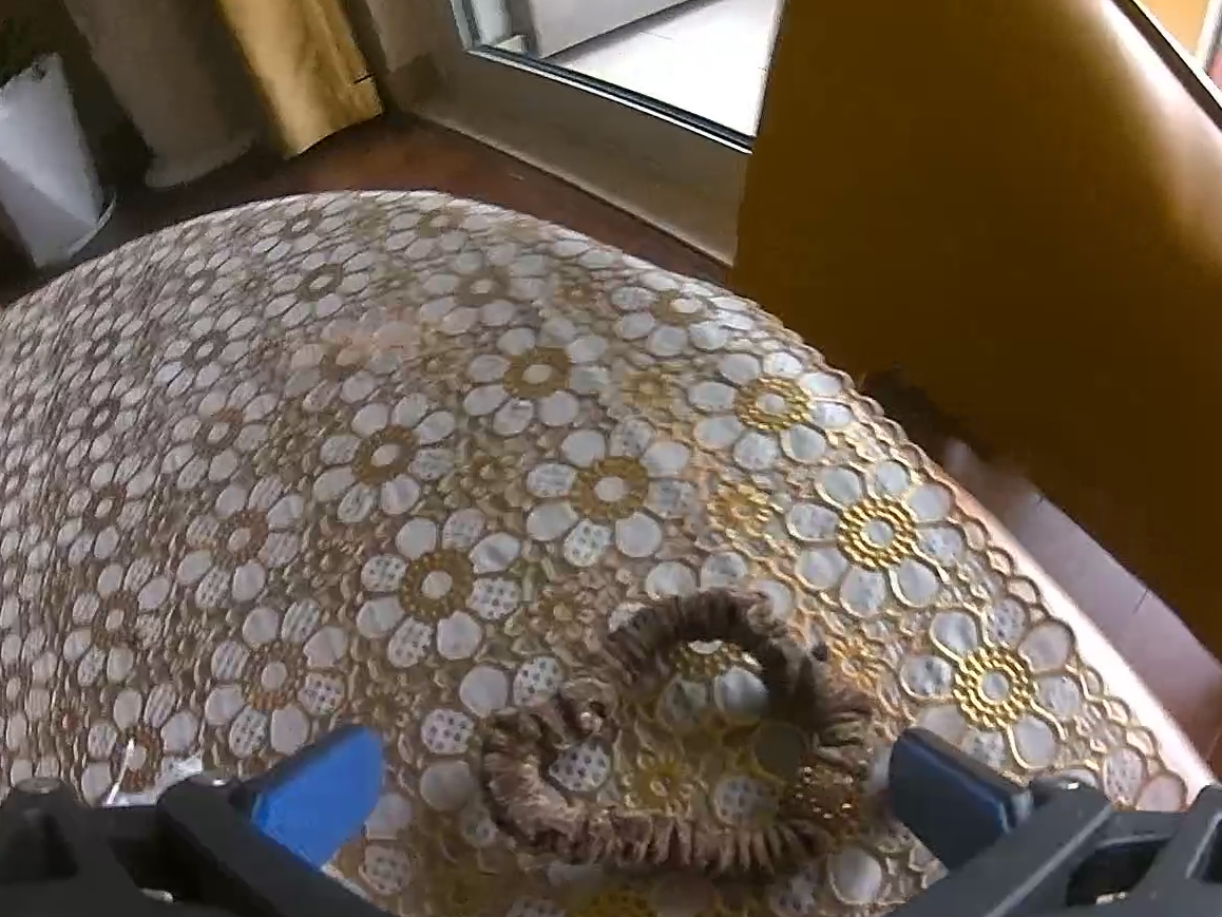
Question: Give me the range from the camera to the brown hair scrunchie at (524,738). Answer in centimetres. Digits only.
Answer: 14.7

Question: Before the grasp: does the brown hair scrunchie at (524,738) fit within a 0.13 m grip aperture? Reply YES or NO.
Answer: YES

